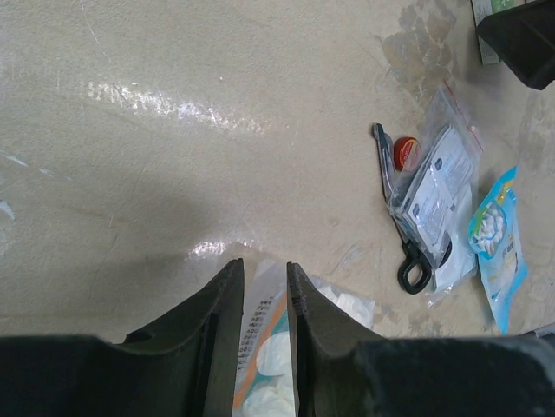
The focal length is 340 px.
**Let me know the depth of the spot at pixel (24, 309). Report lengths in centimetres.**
It's 13.8 centimetres away.

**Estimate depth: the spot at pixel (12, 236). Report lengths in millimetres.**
Somewhere near 132 millimetres.

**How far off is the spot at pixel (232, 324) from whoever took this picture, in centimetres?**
The spot at pixel (232, 324) sits about 11.4 centimetres away.

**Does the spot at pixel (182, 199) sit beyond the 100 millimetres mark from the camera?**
yes

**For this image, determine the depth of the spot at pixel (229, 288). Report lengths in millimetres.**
Roughly 109 millimetres from the viewpoint.

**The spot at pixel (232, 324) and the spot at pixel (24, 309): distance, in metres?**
Around 0.093 metres.

